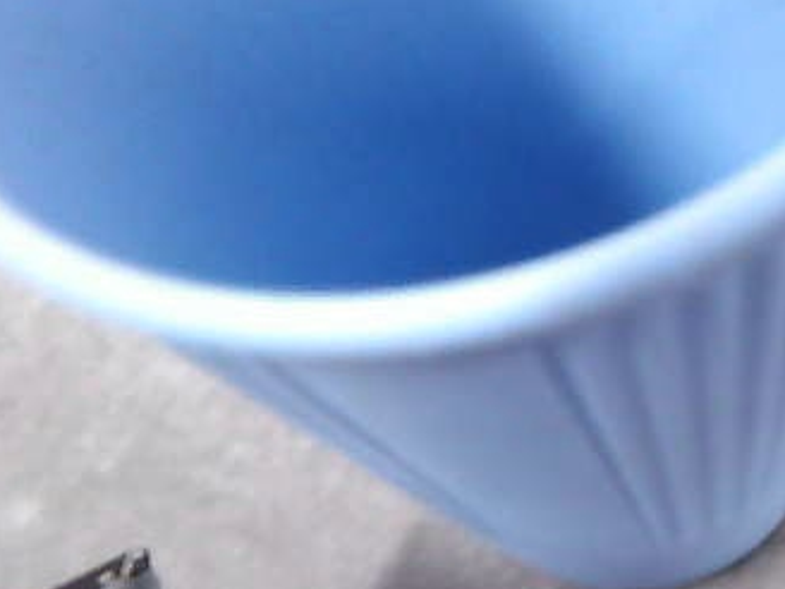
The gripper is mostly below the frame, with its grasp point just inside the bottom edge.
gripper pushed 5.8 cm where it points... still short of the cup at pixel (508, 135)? no
